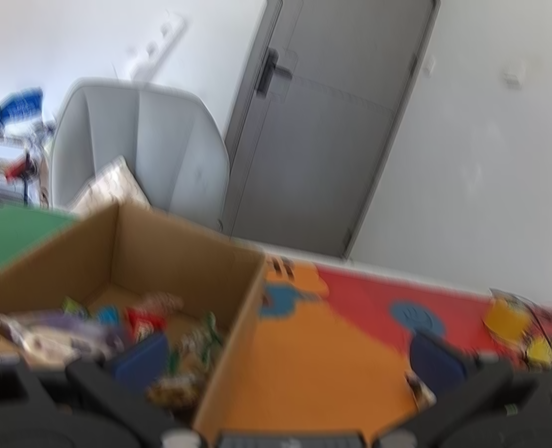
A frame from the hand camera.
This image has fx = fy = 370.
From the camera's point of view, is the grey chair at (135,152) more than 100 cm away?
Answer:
nope
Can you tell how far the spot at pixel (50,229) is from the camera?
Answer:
about 42.2 cm
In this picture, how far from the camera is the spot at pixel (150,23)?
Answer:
about 156.4 cm
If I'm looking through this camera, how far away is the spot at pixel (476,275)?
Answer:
about 109.1 cm
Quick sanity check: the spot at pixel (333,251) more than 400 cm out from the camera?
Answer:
nope
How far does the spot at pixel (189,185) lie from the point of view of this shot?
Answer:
about 92.8 cm
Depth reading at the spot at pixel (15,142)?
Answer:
about 152.1 cm
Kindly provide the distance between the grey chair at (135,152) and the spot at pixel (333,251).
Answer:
about 152.5 cm
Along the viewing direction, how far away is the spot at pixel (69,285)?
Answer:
about 27.1 cm
